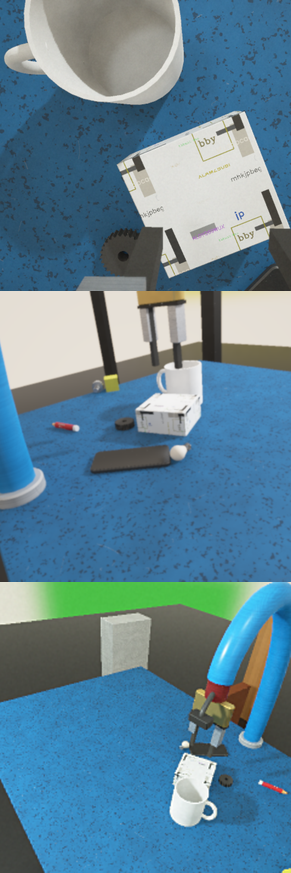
1. Distance of pixel column 48, row 217 from the lens? Reply in plain English.
The camera is 30.2 centimetres from pixel column 48, row 217.
2. Distance of the gear at column 114, row 250 from the lens? Reply in plain English.
The camera is 27.9 centimetres from the gear at column 114, row 250.
3. Distance of the box at column 205, row 192 from the lens? Reply in plain English.
The camera is 22.0 centimetres from the box at column 205, row 192.
4. Distance of pixel column 162, row 206 from the lens? Reply in plain English.
The camera is 22.7 centimetres from pixel column 162, row 206.
5. Distance of the mug at column 104, row 47 from the lens? Reply in plain English.
The camera is 26.6 centimetres from the mug at column 104, row 47.
6. Distance of pixel column 18, row 175 from the lens? Reply in plain English.
The camera is 30.0 centimetres from pixel column 18, row 175.
7. closer to camera: pixel column 118, row 128 or pixel column 16, row 53? Reply in plain English.
Pixel column 16, row 53 sits closer.
